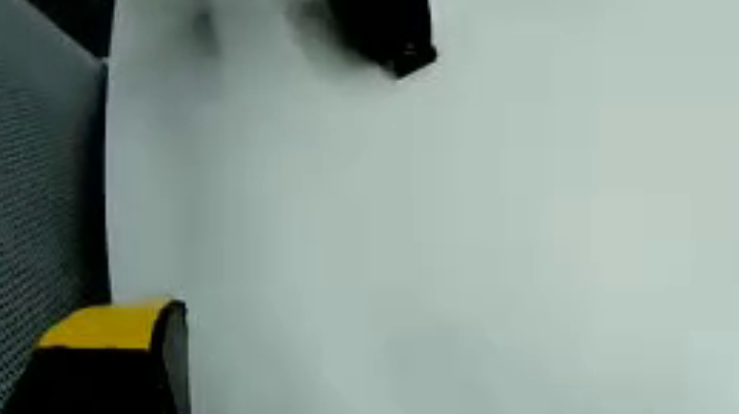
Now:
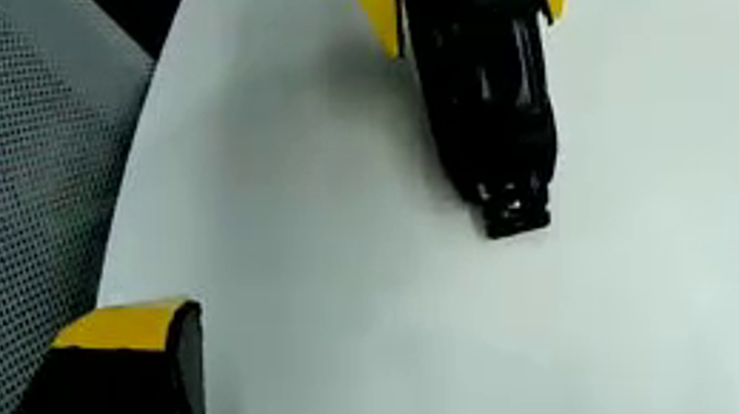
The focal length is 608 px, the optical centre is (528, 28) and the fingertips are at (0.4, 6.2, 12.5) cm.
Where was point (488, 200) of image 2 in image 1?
[385, 58]
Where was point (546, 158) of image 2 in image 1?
[424, 14]
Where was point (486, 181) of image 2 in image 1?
[381, 44]
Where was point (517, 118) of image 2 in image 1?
out of view
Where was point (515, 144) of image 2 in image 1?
[400, 5]
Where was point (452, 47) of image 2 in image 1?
out of view
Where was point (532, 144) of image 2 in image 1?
[412, 1]
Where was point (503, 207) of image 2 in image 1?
[400, 52]
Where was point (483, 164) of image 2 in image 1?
[376, 30]
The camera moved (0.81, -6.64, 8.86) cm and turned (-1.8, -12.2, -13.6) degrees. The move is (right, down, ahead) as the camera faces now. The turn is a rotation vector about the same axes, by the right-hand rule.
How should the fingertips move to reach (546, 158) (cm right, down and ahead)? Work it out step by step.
In image 1: (424, 14)
Lens distortion: small
Corrected for the turn = (424, 14) rotated by (1.8, 12.2, 13.6) degrees = (562, -13)
Parallax in y = -13 - 158 = -171 px
Pixels from centre = -13 - 28 = -41 px
Depth = (focal length * move down - pixels from centre * move ahead) / parallax = (608 * (-6.64) - (-41) * 8.86) / (-171) = (-4037.12 - (-363.26)) / (-171) = -3673.86 / (-171) = 21.5 cm
Right of the camera = (x - centre x) * depth / focal length = (546 - 528) * 21.5 / 608 = 0.6 cm
Down from the camera = (y - centre y) * depth / focal length = (158 - 28) * 21.5 / 608 = 4.6 cm
Offset = (right, down, depth) - fingertips = (0.6, 4.6, 21.5) - (0.4, 6.2, 12.5) = (0.2, -1.6, 9.0) cm
Between the fingers? no
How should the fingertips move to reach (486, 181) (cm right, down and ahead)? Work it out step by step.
In image 1: (381, 44)
Lens distortion: small
Corrected for the turn = (381, 44) rotated by (1.8, 12.2, 13.6) degrees = (515, 6)
Parallax in y = 6 - 181 = -175 px
Pixels from centre = 6 - 28 = -22 px
Depth = (focal length * move down - pixels from centre * move ahead) / parallax = (608 * (-6.64) - (-22) * 8.86) / (-175) = (-4037.12 - (-194.92)) / (-175) = -3842.2 / (-175) = 22.0 cm
Right of the camera = (x - centre x) * depth / focal length = (486 - 528) * 22.0 / 608 = -1.5 cm
Down from the camera = (y - centre y) * depth / focal length = (181 - 28) * 22.0 / 608 = 5.5 cm
Offset = (right, down, depth) - fingertips = (-1.5, 5.5, 22.0) - (0.4, 6.2, 12.5) = (-1.9, -0.7, 9.5) cm
Between the fingers? no
